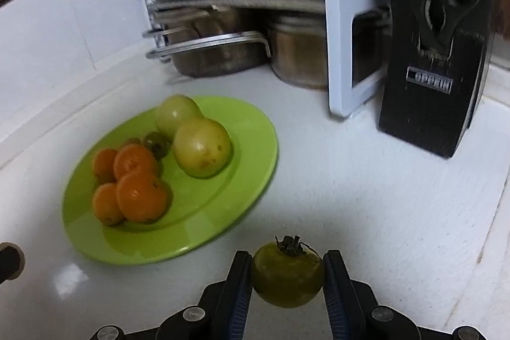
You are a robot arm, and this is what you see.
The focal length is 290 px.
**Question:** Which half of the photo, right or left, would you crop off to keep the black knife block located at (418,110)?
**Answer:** left

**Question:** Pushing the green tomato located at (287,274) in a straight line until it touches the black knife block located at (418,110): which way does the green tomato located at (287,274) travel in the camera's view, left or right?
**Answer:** right

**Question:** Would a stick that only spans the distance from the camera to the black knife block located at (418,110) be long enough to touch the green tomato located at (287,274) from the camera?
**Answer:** yes

